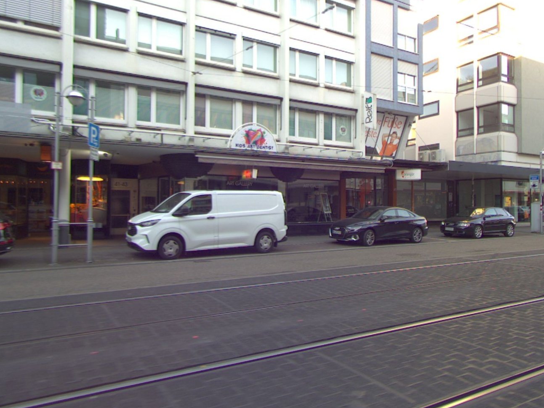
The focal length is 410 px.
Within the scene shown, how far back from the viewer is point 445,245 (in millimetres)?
15146

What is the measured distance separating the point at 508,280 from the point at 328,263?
159 inches

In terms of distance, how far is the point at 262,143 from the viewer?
55.1ft

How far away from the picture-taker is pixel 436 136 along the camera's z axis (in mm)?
31739

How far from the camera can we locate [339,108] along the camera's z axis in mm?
20649

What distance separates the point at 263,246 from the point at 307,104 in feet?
28.8

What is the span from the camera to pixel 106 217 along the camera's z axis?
17208 millimetres

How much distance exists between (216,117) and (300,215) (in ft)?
25.1

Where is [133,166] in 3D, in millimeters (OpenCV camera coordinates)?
(-6720, -1767, 20043)

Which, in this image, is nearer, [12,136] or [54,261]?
[54,261]

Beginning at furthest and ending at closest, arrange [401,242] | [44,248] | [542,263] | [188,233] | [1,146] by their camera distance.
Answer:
[401,242] > [1,146] > [44,248] > [188,233] > [542,263]

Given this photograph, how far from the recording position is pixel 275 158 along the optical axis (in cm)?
1674

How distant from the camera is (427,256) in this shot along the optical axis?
11.7 meters

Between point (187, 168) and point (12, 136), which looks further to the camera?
point (187, 168)

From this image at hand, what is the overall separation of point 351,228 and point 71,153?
11000mm

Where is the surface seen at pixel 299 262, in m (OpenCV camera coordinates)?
(0.70, 1.46, 10.79)

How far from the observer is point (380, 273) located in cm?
834

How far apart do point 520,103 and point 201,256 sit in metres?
26.4

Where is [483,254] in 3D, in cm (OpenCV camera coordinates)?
(583, 133, 1145)

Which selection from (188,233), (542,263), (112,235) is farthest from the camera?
(112,235)

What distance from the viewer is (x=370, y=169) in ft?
63.9

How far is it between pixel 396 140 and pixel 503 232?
7503mm
